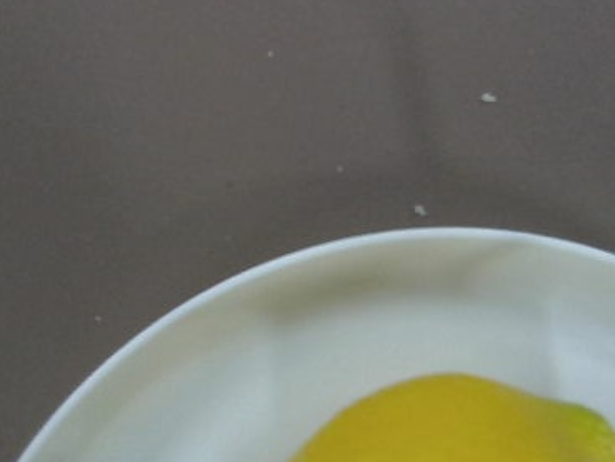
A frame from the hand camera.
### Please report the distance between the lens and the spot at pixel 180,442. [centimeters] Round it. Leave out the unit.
16

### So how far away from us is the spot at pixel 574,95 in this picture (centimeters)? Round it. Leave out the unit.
16

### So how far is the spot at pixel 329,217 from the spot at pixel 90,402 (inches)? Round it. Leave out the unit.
2

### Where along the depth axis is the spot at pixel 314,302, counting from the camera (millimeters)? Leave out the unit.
154

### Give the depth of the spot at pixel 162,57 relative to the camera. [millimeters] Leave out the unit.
162

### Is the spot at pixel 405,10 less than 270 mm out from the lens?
Yes.

